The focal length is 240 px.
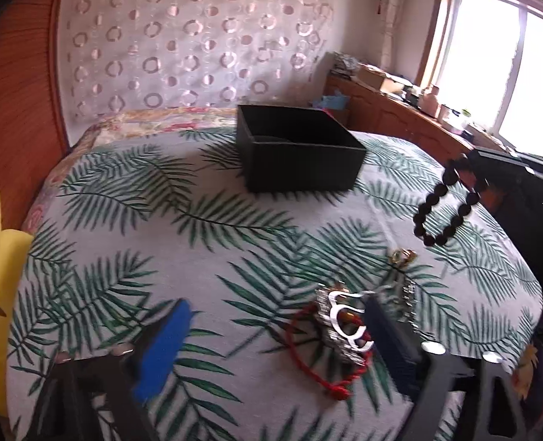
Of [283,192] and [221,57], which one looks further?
[221,57]

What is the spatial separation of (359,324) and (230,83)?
2.14 m

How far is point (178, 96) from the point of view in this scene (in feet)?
5.65

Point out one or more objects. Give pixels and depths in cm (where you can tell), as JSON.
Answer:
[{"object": "black box", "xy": [300, 174], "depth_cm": 23.8}, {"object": "red cord", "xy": [339, 393]}]

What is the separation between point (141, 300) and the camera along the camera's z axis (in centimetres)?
14.2

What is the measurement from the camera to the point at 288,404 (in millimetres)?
106

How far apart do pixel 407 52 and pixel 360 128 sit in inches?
36.93

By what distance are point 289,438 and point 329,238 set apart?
166mm

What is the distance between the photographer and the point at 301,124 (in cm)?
32.1

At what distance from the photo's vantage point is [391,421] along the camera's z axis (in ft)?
0.31

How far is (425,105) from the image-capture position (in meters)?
1.32

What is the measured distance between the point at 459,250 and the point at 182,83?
6.921 feet

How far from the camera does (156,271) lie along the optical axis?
16.1cm

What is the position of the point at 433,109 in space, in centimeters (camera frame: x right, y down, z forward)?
(115.1, -82.2, 127.7)

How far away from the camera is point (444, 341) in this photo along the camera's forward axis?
0.458ft

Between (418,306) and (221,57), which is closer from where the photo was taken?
(418,306)

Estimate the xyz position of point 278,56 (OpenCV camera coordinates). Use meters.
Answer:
(0.054, -1.452, 1.731)
